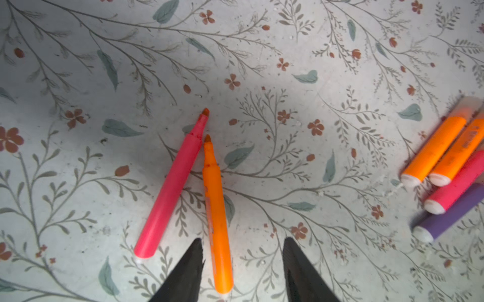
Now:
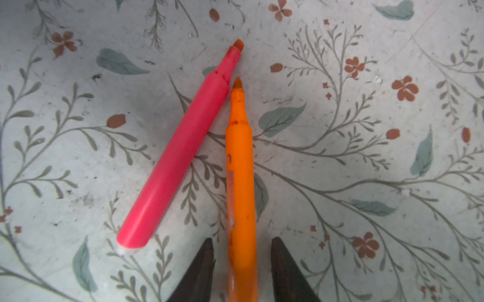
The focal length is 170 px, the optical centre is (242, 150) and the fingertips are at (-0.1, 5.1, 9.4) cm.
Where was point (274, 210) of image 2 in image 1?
[239, 217]
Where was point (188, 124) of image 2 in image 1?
[176, 170]
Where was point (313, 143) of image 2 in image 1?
[261, 169]
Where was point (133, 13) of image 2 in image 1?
[127, 91]
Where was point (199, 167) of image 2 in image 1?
[186, 196]
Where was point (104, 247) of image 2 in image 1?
[122, 262]
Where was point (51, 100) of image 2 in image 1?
[69, 161]
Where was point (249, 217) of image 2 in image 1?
[222, 225]
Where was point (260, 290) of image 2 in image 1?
[234, 271]
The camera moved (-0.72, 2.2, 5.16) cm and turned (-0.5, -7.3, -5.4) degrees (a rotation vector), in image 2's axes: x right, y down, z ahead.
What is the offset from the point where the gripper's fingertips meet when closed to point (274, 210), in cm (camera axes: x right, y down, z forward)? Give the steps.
Match in image 1: (239, 217)
Lens distortion: small, but non-square pixels can throw off triangulation
Depth ≈ 10.1 cm
Right of the camera ≈ 1.9 cm
Down from the camera ≈ 3.3 cm
From the fingertips = (right, down, depth) − fingertips = (1.9, 3.3, 10.1) − (-0.1, 5.1, 9.4) = (2.0, -1.8, 0.7) cm
Would closing now pinch that exact spot? maybe
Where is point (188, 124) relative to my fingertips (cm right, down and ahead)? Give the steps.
Match in image 1: (176, 170)
Lens distortion: small, but non-square pixels can throw off triangulation
Depth ≈ 8.8 cm
Right of the camera = (x − centre x) × depth / focal length = (188 − 242) × 8.8 / 170 = -2.8 cm
Down from the camera = (y − centre y) × depth / focal length = (124 − 150) × 8.8 / 170 = -1.3 cm
From the fingertips = (right, down, depth) − fingertips = (-2.8, -1.3, 8.8) − (-0.1, 5.1, 9.4) = (-2.7, -6.4, -0.6) cm
Would closing now pinch that exact spot? no
